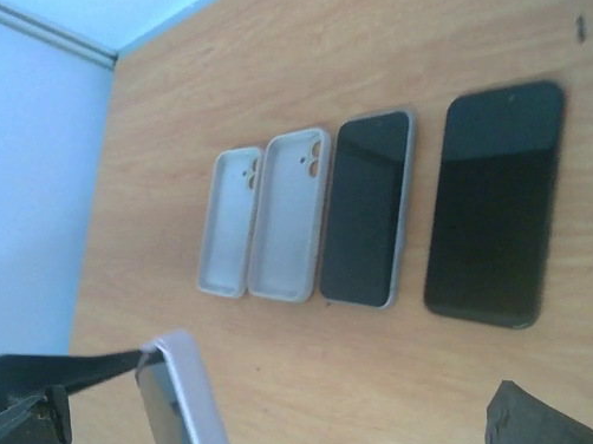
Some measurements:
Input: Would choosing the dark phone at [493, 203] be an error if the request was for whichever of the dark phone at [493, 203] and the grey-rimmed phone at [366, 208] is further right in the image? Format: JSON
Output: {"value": "no"}
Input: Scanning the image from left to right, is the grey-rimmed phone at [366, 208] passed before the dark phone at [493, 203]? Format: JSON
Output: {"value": "yes"}
